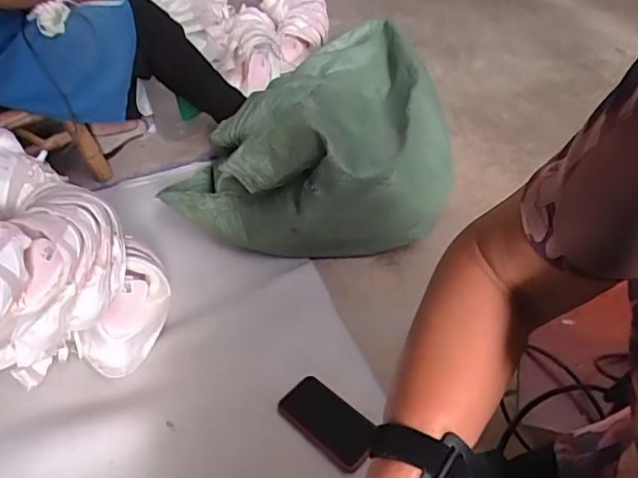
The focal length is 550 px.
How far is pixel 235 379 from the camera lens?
0.98 metres

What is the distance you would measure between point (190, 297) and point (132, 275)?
129 mm

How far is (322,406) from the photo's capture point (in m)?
0.89

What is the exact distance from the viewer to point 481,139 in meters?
1.43

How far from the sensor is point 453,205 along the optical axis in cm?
117.7

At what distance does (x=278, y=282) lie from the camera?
1115 millimetres

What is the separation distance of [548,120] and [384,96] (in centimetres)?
47.6

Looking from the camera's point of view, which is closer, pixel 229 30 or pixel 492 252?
pixel 492 252

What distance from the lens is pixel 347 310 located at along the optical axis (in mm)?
1060

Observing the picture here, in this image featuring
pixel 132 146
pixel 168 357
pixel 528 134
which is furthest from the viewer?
pixel 132 146

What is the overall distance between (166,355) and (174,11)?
102.5 centimetres

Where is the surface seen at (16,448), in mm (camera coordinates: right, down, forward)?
(-481, 333, 876)

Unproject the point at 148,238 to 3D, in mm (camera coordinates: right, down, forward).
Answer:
(-383, -2, 1241)

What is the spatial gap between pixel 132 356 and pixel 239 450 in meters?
0.28

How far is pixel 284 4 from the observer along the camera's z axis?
6.843 feet

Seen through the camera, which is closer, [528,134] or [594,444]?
[594,444]

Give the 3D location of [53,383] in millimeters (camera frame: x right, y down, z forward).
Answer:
(-475, 259, 986)

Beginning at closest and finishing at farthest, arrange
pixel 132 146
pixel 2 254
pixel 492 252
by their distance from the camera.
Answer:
pixel 492 252, pixel 2 254, pixel 132 146

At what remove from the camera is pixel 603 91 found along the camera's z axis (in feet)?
5.15

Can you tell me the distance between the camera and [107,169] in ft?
5.09

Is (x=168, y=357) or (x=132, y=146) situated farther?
(x=132, y=146)

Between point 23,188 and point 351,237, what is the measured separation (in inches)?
25.19

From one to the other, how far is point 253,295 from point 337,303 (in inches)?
6.60
